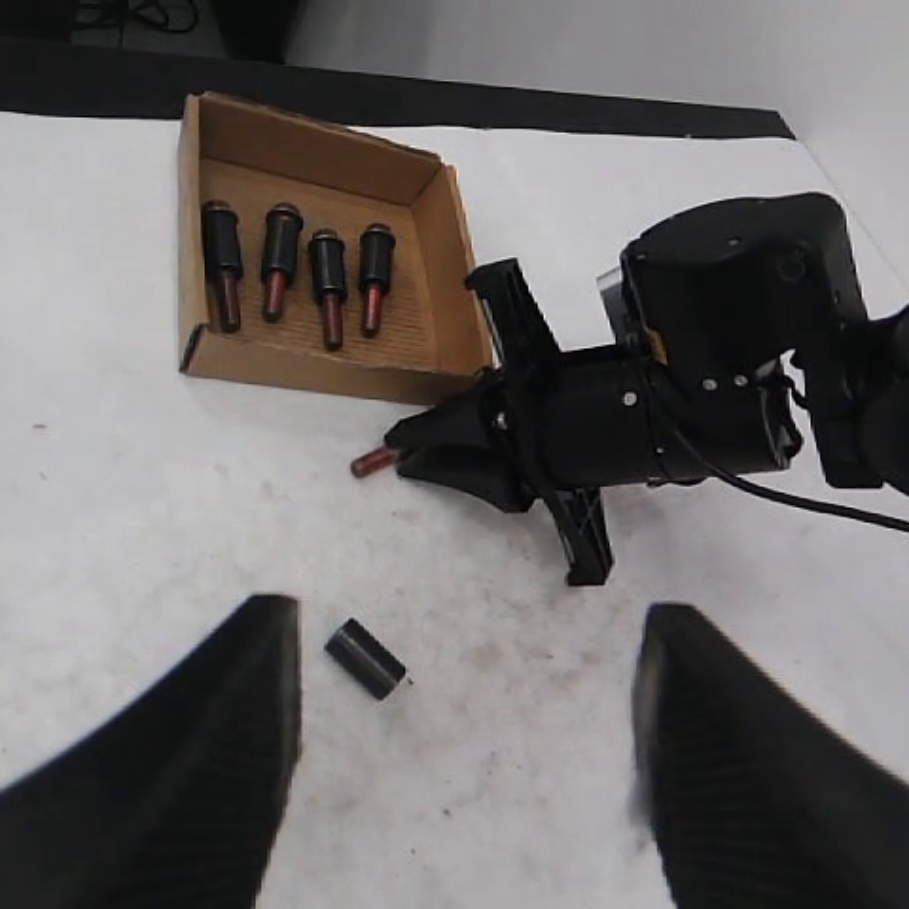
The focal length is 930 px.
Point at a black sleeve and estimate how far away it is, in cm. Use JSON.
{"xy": [366, 659], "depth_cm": 39.6}
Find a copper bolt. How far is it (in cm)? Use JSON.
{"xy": [370, 463], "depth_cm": 45.9}
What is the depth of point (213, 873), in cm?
8.4
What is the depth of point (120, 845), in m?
0.065
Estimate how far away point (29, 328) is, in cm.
42.3
